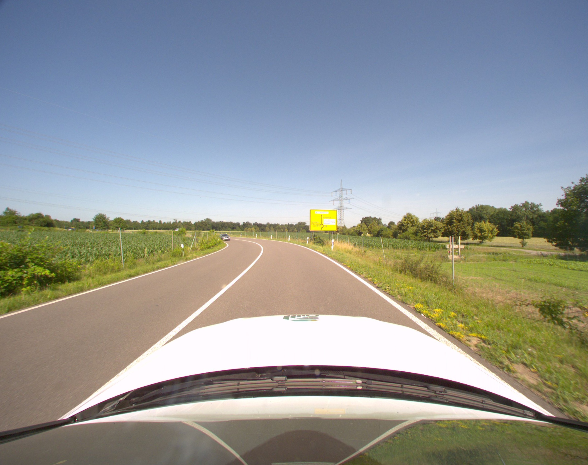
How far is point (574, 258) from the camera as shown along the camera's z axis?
18.7 metres

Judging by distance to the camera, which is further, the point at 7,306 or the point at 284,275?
the point at 284,275

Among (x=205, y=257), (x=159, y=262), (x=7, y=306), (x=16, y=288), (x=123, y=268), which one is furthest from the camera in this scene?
(x=205, y=257)

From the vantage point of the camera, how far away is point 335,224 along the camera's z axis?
27343mm

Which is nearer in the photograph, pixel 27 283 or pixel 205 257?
pixel 27 283

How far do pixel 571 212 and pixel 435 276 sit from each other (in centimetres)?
2498

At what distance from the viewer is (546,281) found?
39.8 ft

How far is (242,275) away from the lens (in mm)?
8153

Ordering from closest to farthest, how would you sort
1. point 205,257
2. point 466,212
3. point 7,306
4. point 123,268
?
point 7,306 < point 123,268 < point 205,257 < point 466,212

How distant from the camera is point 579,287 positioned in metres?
10.7

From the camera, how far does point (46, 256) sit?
21.5ft

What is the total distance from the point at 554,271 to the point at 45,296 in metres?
25.8

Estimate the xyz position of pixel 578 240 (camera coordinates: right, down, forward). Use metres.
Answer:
(26.74, 0.88, 21.00)

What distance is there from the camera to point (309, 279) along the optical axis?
284 inches

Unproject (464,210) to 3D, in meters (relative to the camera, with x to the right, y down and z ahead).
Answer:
(30.38, -3.71, 40.06)

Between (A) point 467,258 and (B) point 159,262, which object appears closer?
(B) point 159,262

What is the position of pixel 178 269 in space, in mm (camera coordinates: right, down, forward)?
(-5480, 1752, 10097)

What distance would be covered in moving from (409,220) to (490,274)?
4779cm

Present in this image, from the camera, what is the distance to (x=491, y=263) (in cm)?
1842

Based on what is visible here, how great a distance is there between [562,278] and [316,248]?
1577cm

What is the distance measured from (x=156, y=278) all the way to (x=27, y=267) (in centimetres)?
315

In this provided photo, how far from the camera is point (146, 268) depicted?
9842 millimetres

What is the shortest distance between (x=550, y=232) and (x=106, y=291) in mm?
36360
